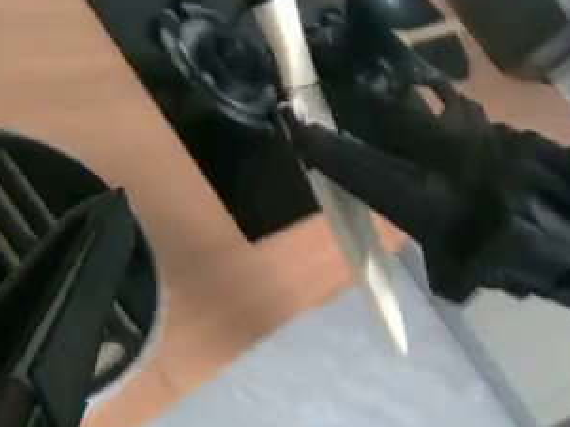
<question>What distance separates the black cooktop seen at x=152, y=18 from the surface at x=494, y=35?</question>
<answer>113.1 cm.</answer>
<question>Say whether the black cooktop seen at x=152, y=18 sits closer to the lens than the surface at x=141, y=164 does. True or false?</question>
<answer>False.</answer>
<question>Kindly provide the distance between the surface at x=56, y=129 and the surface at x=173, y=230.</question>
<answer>14.8 cm.</answer>
